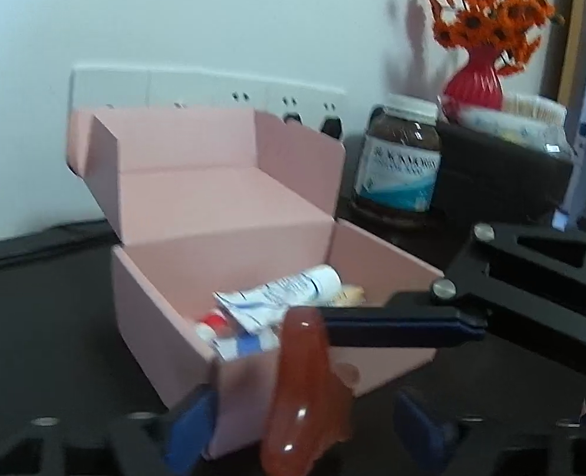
- Can you see whether the point at [237, 379] or the point at [506, 390] is farther from the camera?
- the point at [506, 390]
- Can you see whether the point at [362, 15] or the point at [422, 117] is farther from the camera?
- the point at [362, 15]
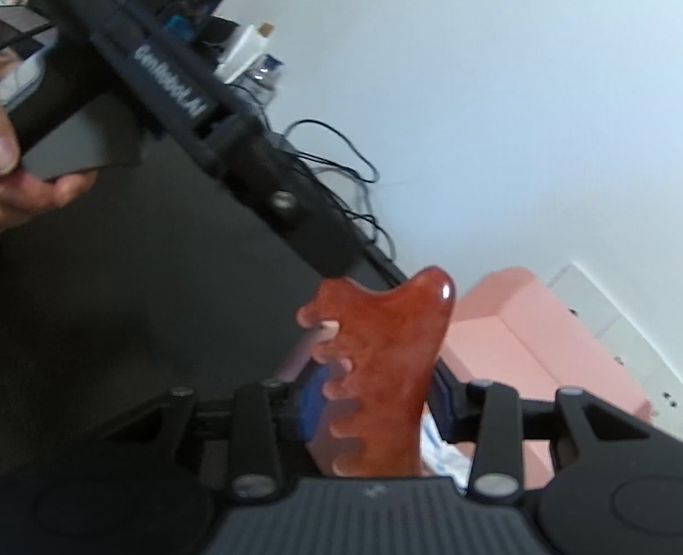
- Can you see whether the point at [118, 208] or the point at [359, 44] is farther from the camera?
- the point at [359, 44]
- Can you see whether the point at [250, 397] or the point at [416, 360] is farther from the camera?
- the point at [416, 360]
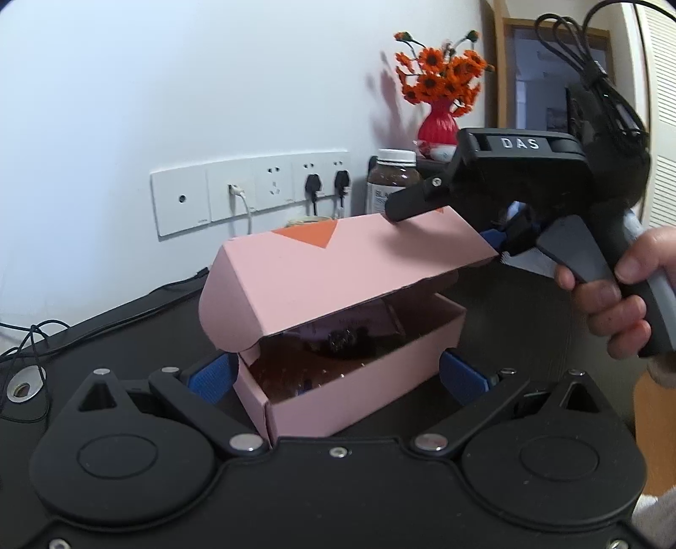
- Can you see whether the point at [508, 137] or the point at [477, 256] is farther from the camera?
- the point at [477, 256]
- Can you see whether the point at [524, 316] or the point at [512, 352] is farther from the camera?
- the point at [524, 316]
